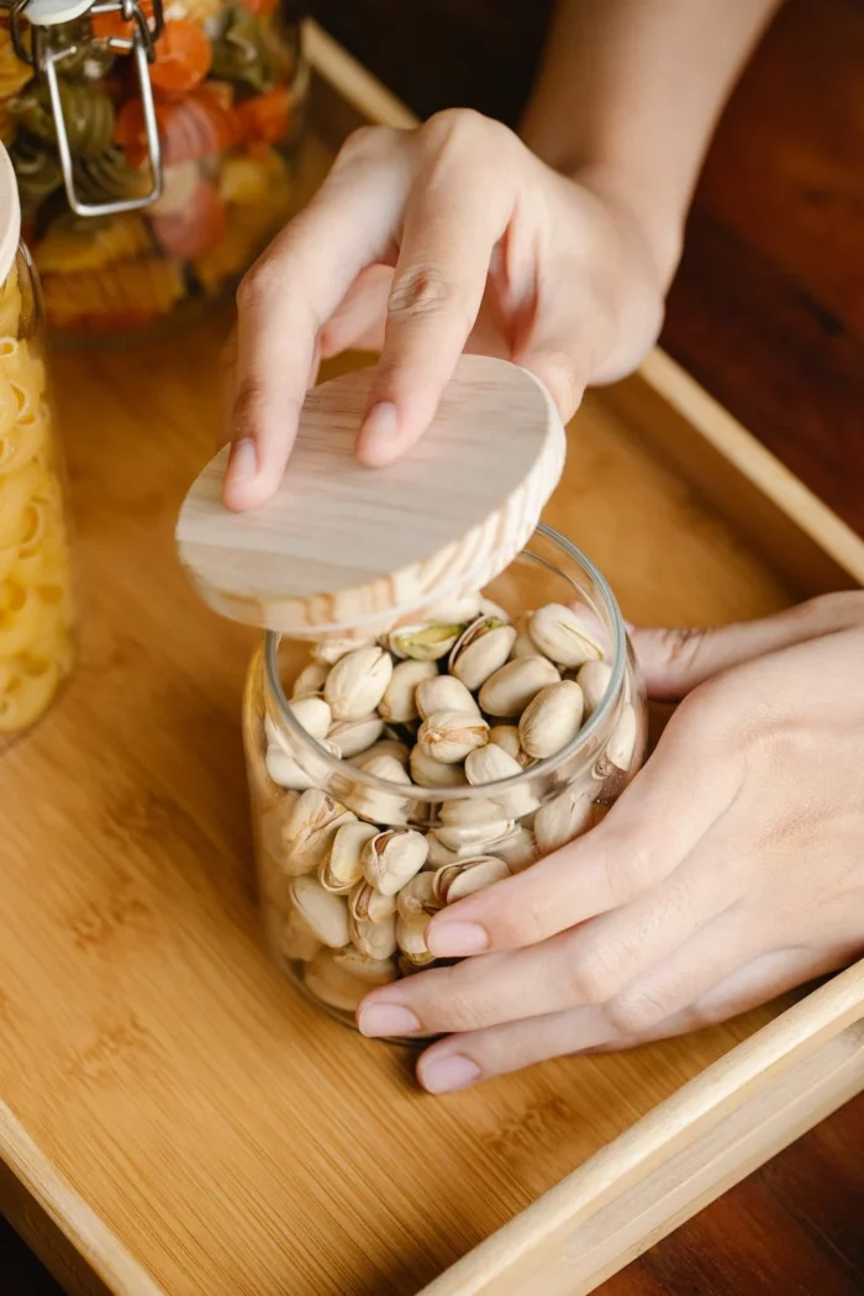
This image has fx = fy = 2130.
Please estimate the real-world length of the wooden lid seen at (378,511), taking its longest visible dimension.
About 7.8 centimeters, I think.
So how far is the wooden lid seen at (378,511) from the glass jar seen at (453,775)?
Around 8.1 centimeters, point to point.
To grasp the glass jar seen at (453,775), what opening width is needed?
It measures about 7.7 centimeters.
How far back from the lens is the wooden lid seen at (378,511)?
Roughly 42.3 centimeters.
Report the depth value at the glass jar seen at (453,775).
It's 47.9 centimeters away.
